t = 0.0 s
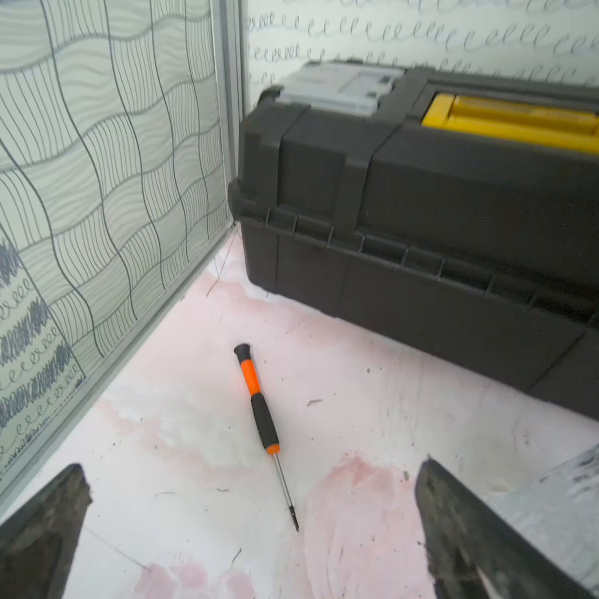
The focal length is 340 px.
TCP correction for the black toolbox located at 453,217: Right by 5.4 inches, then up by 1.1 inches.
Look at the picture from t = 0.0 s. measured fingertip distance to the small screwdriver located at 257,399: 7.6 inches.
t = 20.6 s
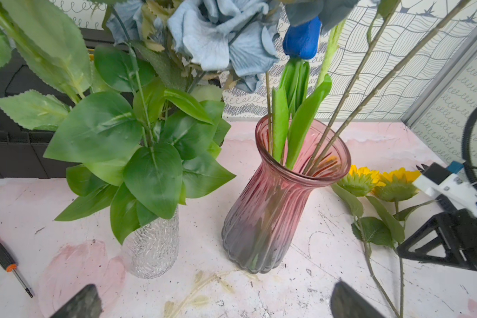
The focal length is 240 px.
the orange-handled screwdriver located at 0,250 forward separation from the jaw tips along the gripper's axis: 6.9 inches.
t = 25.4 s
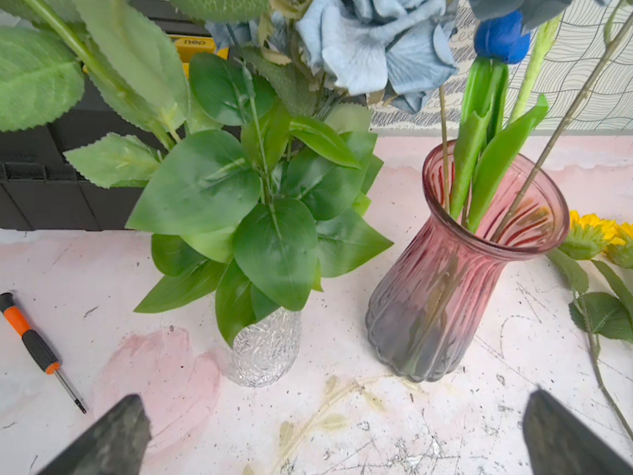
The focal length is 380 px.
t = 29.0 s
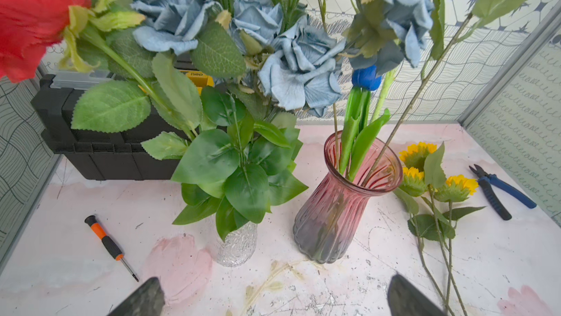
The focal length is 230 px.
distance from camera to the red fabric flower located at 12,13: 4.0 inches.
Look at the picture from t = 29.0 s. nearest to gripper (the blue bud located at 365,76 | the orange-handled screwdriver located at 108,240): The blue bud.
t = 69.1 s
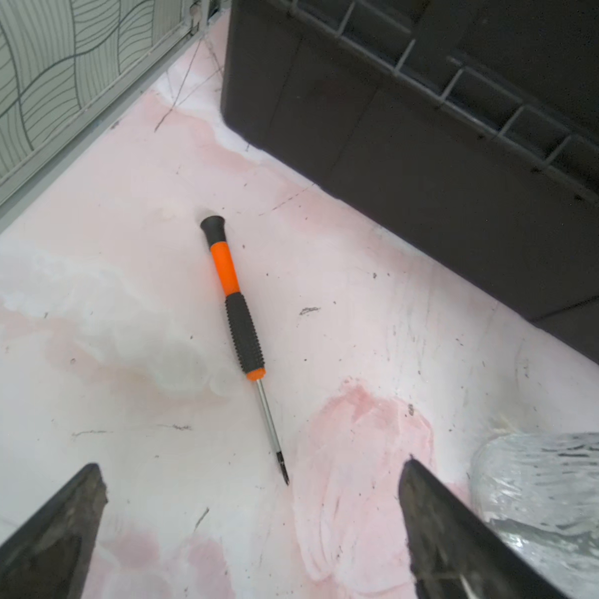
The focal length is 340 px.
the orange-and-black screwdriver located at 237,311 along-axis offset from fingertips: 4.0 inches.
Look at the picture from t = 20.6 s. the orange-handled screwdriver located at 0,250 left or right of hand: Left.
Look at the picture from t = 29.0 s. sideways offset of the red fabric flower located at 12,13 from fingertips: Left by 4.6 inches.
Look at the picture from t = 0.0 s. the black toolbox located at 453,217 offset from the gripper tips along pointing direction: 6.4 inches.
